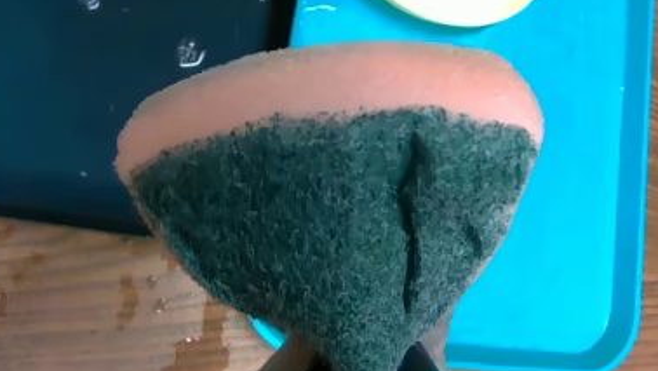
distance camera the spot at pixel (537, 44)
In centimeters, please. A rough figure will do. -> 42 cm.
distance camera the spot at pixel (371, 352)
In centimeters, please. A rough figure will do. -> 7 cm.
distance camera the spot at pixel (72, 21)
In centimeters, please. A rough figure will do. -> 31 cm.
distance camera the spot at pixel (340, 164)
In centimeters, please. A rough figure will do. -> 6 cm.
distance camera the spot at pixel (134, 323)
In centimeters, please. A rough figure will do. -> 31 cm.
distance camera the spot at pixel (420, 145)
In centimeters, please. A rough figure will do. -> 7 cm.
